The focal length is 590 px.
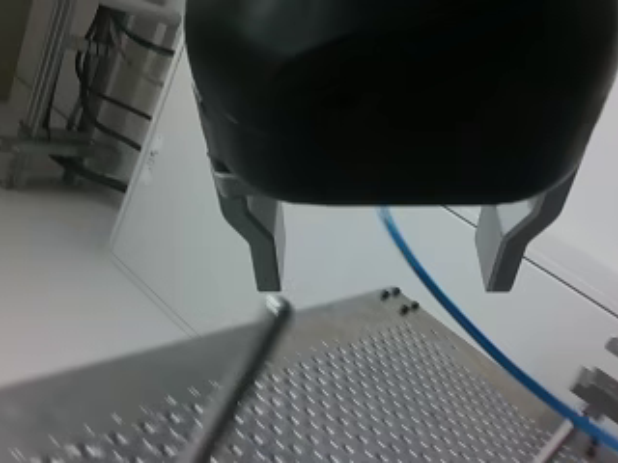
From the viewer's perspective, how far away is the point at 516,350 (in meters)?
1.09

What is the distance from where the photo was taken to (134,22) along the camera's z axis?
6.270 ft

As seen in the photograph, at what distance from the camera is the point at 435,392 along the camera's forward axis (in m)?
0.54

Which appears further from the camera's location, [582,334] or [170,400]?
[582,334]

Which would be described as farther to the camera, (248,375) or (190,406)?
(190,406)

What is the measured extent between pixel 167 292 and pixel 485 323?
0.91 metres

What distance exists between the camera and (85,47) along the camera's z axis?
1.84 metres

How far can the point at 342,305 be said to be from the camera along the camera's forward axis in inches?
24.50

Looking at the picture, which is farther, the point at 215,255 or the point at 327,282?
the point at 215,255

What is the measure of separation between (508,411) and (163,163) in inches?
50.09

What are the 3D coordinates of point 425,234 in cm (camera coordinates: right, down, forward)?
(23.8, 0.6, 118.6)

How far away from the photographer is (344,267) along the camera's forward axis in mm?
1303

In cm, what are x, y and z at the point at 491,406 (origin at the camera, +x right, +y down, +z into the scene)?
(18.0, 17.3, 56.7)

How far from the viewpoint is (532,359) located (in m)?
1.07

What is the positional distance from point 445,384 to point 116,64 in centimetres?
173.4

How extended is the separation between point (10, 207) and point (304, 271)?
3.254ft

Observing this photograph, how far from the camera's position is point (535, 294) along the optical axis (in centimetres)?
106.2
